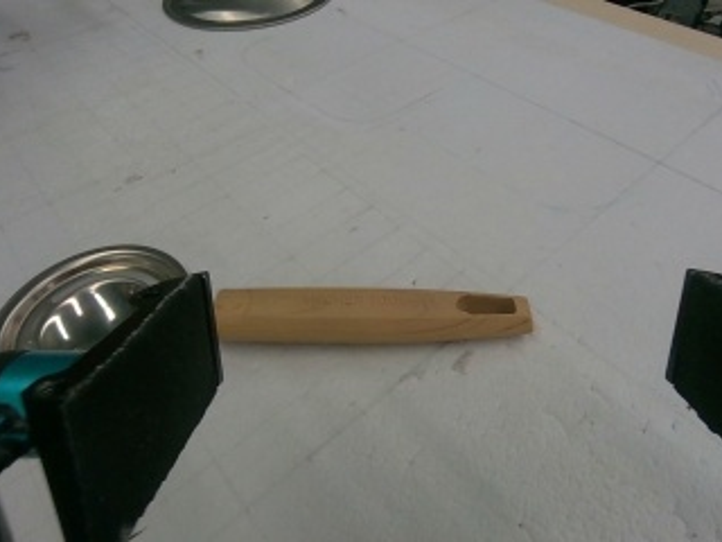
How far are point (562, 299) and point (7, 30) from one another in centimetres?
47.2

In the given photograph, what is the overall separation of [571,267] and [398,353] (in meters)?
0.09

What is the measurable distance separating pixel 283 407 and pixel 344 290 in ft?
0.15

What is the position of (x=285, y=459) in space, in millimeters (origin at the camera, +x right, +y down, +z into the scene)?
(-24, 61, 161)

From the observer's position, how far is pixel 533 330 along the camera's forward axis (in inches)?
7.25

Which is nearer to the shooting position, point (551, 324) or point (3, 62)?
point (551, 324)

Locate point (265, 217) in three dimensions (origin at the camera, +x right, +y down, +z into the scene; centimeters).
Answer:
(-4.6, -2.6, 23.9)

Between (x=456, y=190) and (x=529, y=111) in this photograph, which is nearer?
(x=456, y=190)

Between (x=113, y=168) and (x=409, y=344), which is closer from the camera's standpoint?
(x=409, y=344)

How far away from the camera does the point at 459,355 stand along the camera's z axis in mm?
181

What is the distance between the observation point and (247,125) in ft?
0.96

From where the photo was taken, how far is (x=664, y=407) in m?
0.16

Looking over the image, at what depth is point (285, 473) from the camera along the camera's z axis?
15.8cm

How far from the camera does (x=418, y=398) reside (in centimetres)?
17.1

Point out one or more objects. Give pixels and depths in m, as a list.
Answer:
- bowl (82, 299): 0.211 m
- handle (368, 315): 0.176 m

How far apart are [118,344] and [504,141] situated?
242 millimetres

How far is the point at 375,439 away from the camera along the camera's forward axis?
16.2cm

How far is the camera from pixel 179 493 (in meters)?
0.16
